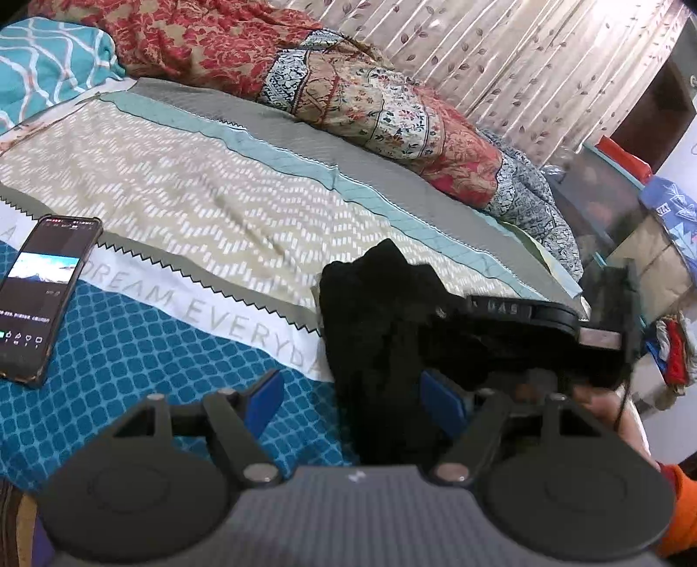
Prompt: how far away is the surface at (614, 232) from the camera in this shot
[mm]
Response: 961

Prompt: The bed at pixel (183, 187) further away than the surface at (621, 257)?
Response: no

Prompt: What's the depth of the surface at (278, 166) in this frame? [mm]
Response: 455

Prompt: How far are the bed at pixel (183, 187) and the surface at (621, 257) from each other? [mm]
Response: 1299

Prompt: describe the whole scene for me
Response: A bed with a patterned sheet in blue, beige and grey fills most of the view, with a phone and a dark piece of fabric lying on it. A floral quilt is bunched along the far side in front of patterned curtains, and there's clutter at the right. The gripper's dark jaws with blue pads are in the foreground, and another black device is held in a hand at the right.

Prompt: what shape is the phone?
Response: It's a slim rectangle with rounded corners.

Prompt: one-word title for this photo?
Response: Bedroom

